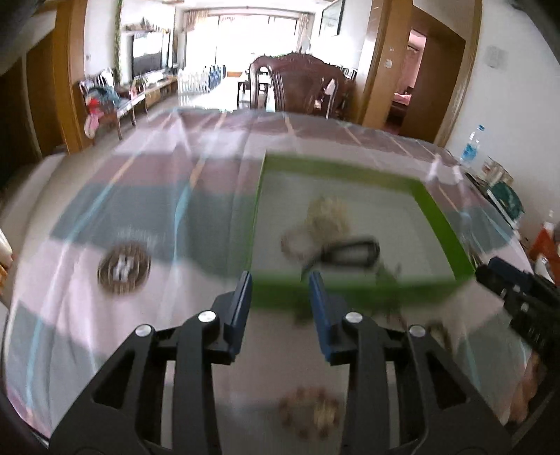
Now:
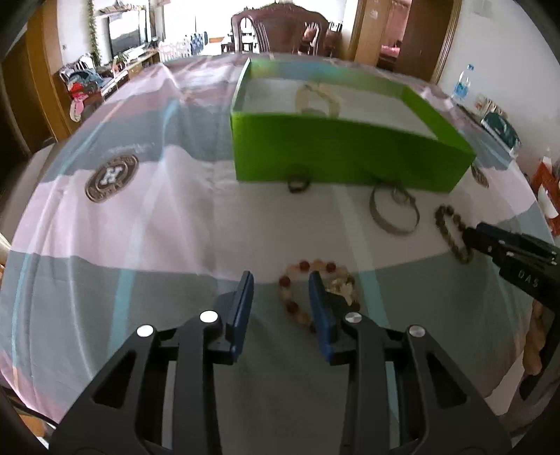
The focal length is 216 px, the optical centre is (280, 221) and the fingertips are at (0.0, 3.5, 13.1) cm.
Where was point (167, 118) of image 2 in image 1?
[179, 208]
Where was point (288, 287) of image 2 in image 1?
[286, 408]
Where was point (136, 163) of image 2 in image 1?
[148, 265]
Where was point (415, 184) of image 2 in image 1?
[411, 299]
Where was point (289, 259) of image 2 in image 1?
[288, 387]
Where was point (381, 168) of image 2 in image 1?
[381, 293]
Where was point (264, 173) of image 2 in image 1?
[271, 302]
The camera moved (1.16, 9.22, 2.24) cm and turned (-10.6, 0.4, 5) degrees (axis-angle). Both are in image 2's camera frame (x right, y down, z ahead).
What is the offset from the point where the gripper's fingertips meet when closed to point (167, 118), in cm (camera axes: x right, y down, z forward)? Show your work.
Same point in image 1: (179, 208)
Lens distortion: too large to triangulate
Depth ≈ 23.4 cm
Right of the camera ≈ -15.0 cm
Down from the camera ≈ -13.8 cm
From the fingertips = (right, down, depth) - fingertips = (-15.0, -13.8, 23.4) - (0.0, 3.5, 13.1) = (-15.0, -17.3, 10.3) cm
Between the fingers? no
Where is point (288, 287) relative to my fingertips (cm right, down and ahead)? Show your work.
Same point in image 1: (286, 408)
Lens distortion: too large to triangulate
Depth ≈ 14.8 cm
Right of the camera = (x - centre x) · depth / focal length = (288 - 280) · 14.8 / 216 = 0.5 cm
Down from the camera = (y - centre y) · depth / focal length = (287 - 221) · 14.8 / 216 = 4.5 cm
From the fingertips = (right, down, depth) - fingertips = (0.5, 4.5, 14.8) - (0.0, 3.5, 13.1) = (0.5, 1.0, 1.7) cm
Between the fingers? maybe
